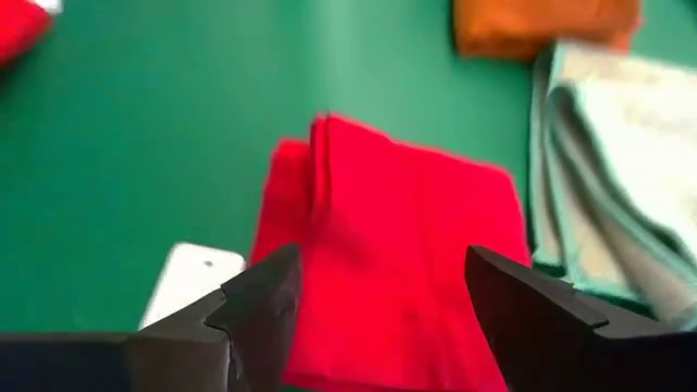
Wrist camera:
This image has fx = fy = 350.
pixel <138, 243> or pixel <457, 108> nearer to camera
pixel <138, 243>
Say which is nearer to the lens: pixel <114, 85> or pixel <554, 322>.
pixel <554, 322>
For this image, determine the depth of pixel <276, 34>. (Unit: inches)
9.7
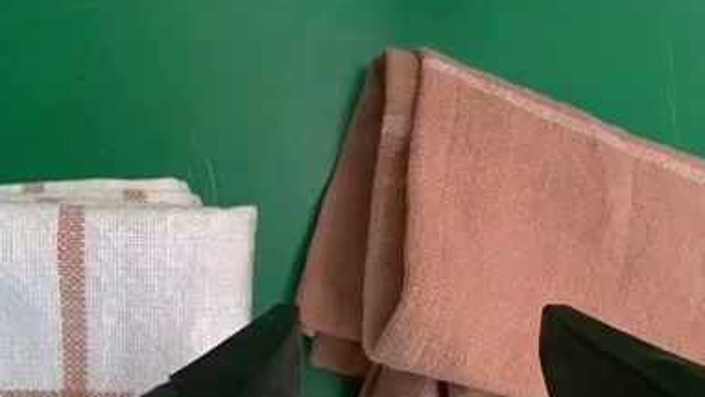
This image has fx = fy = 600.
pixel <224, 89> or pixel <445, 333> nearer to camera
pixel <445, 333>
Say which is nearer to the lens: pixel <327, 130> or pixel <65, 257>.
pixel <65, 257>
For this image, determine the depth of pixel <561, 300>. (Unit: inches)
7.1
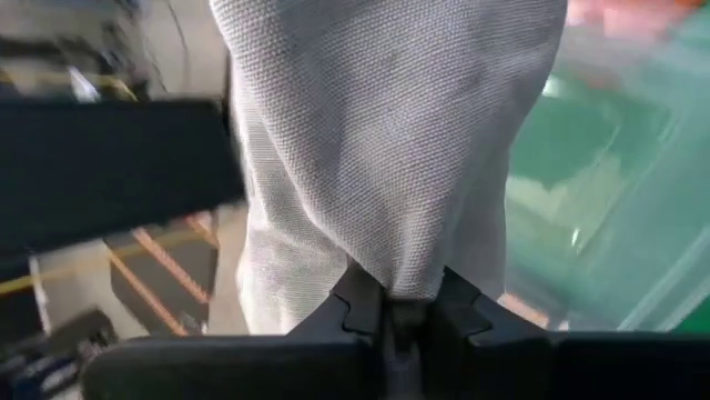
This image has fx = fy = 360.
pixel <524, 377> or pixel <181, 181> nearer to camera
pixel <524, 377>
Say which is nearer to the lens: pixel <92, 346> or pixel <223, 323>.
pixel <223, 323>
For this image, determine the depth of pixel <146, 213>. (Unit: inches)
60.3
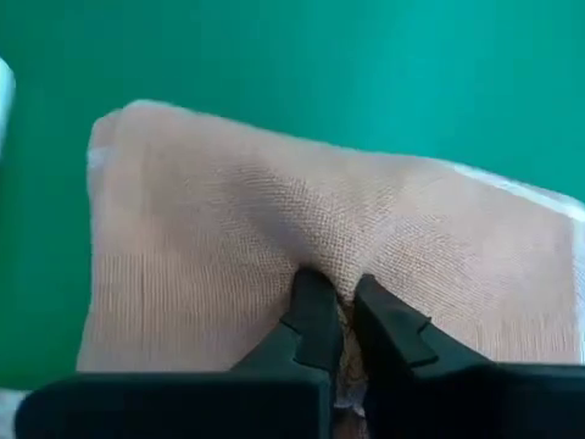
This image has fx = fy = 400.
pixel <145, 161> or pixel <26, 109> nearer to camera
pixel <145, 161>
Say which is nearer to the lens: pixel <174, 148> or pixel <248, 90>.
pixel <174, 148>
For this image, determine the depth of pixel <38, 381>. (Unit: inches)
6.5
